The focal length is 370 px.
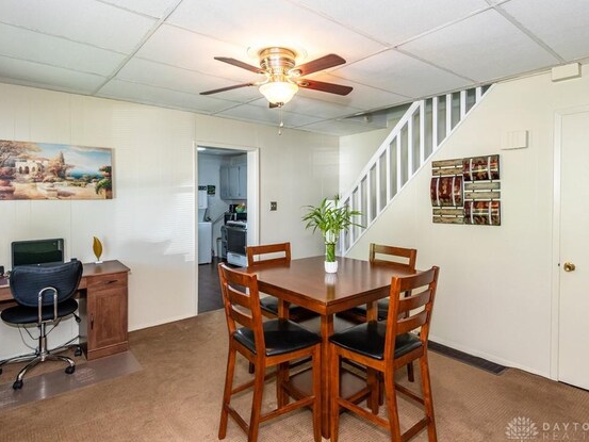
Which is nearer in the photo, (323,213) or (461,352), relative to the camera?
(323,213)

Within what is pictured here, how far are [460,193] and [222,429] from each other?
108 inches

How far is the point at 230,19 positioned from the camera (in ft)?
6.51

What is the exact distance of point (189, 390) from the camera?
2.68 m

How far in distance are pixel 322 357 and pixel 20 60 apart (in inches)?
113

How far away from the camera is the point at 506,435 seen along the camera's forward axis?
2238 millimetres

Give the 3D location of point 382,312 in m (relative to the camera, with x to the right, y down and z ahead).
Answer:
(0.64, 0.66, 2.69)

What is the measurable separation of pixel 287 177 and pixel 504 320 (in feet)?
9.89

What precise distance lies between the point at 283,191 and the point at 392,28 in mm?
3070

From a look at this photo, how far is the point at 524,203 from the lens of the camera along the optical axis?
10.0 ft

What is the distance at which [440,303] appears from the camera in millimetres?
3622

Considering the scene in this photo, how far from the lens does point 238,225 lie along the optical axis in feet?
22.7

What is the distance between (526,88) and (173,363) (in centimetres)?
369

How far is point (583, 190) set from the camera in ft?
9.03

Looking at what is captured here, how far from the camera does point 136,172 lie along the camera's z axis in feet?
12.4

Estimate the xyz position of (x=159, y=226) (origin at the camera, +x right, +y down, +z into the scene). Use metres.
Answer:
(-1.48, 0.06, 3.96)

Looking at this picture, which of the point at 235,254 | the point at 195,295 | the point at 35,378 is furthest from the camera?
the point at 235,254

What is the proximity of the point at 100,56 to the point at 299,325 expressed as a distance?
2311mm

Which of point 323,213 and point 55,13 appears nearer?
point 55,13

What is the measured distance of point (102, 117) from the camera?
11.6 ft

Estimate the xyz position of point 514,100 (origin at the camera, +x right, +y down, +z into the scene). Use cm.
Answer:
(181, -99, 308)

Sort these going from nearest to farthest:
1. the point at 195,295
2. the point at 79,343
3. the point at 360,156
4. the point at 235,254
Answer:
the point at 79,343 → the point at 195,295 → the point at 360,156 → the point at 235,254

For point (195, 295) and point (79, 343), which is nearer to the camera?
point (79, 343)
